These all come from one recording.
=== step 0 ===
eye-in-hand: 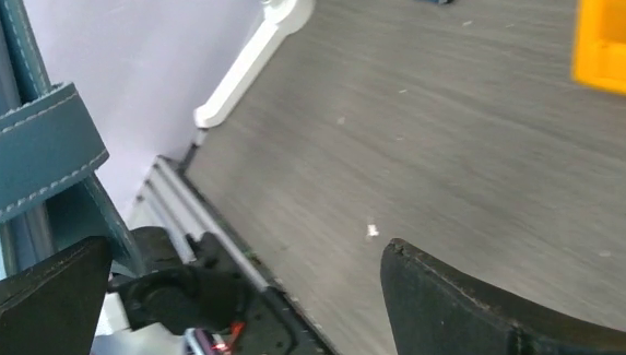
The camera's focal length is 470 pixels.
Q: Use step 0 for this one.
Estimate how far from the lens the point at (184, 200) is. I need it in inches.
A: 24.8
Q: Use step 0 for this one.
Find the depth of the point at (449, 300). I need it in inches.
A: 4.0
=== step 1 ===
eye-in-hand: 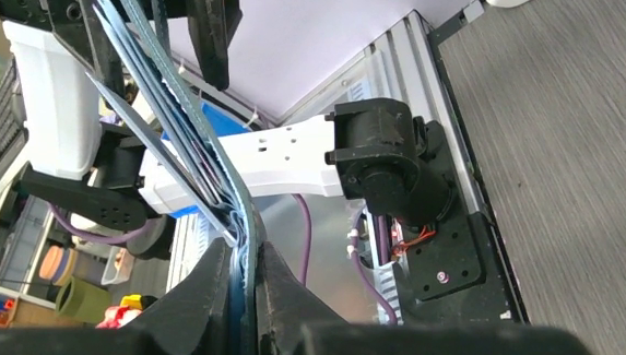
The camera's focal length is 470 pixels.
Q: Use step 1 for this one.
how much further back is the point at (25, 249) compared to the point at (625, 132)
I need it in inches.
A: 113.2
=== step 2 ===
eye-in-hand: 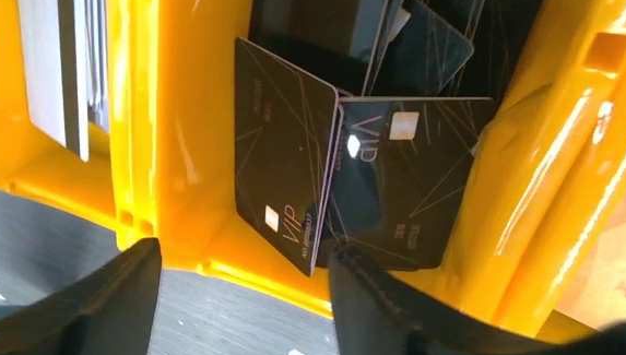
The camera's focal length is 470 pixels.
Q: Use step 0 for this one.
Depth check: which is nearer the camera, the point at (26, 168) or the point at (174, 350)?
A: point at (26, 168)
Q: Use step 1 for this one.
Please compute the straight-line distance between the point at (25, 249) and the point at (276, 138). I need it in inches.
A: 142.0
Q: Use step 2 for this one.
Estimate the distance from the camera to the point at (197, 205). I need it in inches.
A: 7.4
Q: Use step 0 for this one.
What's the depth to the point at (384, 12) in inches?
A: 18.7
